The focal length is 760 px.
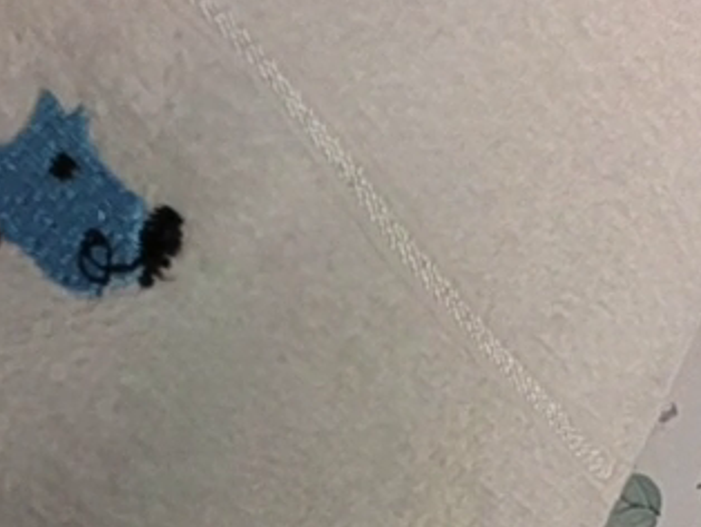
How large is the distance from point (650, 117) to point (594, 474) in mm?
65

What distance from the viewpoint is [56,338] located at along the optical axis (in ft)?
0.27

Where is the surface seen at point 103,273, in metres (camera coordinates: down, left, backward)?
(0.001, 0.028, -0.084)

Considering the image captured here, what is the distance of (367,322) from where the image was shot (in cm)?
10.0

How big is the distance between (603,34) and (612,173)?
2.5 centimetres

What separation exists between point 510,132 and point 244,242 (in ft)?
0.15

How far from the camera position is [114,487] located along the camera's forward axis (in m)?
0.08

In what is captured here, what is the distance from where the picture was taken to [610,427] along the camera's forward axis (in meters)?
0.12

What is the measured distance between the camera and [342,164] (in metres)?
0.10

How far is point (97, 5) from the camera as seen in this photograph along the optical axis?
8.4cm

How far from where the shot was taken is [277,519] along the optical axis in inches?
3.67

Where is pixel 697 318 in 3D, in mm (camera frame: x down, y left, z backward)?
(9, -68, -138)

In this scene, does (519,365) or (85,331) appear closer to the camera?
(85,331)

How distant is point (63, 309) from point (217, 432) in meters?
0.02

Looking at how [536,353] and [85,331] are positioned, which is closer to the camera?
[85,331]

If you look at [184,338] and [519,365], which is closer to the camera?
[184,338]

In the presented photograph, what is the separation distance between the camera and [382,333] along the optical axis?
101 mm

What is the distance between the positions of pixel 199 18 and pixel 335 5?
0.77 inches

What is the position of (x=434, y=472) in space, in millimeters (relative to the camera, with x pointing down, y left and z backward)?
(30, -12, -105)

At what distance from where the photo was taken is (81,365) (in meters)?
0.08
